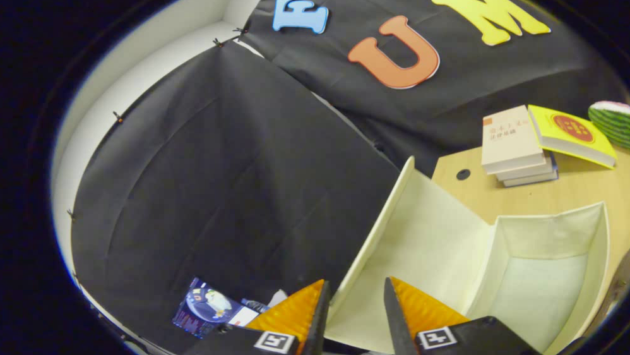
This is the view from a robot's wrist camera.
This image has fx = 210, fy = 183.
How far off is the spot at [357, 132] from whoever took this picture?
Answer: 0.981 m
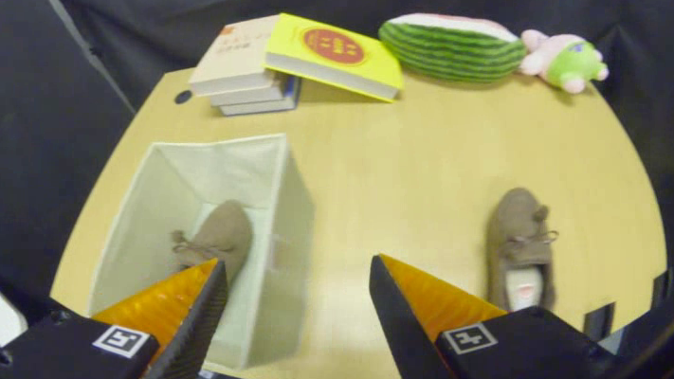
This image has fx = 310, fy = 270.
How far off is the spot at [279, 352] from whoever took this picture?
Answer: 0.291 m
